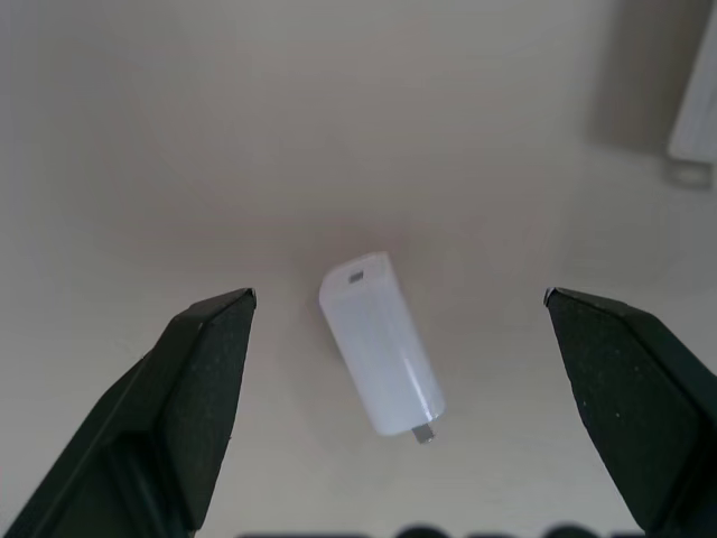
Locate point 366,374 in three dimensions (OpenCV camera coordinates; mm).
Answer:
(2, 29, 123)

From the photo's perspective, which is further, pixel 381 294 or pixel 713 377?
pixel 381 294

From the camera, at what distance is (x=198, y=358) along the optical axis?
2.73 inches

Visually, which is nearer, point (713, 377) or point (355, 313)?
point (713, 377)

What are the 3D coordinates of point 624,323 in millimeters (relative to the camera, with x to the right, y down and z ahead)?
(45, 9, 75)

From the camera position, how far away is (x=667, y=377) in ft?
0.209

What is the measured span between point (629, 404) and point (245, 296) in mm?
75

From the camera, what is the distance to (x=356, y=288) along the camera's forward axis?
11.9 centimetres

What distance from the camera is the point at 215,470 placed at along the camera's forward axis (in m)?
0.075

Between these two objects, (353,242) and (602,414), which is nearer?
(602,414)

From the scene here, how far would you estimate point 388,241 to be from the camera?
135mm

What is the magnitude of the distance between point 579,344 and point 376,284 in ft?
0.163

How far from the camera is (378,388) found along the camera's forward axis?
0.123 m

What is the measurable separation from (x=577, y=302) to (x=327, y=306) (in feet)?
0.204

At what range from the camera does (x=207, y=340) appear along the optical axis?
7.3cm

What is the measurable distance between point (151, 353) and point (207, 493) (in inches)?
0.98

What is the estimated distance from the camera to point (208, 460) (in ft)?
0.236

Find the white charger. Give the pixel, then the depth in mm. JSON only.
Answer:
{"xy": [381, 346], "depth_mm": 121}
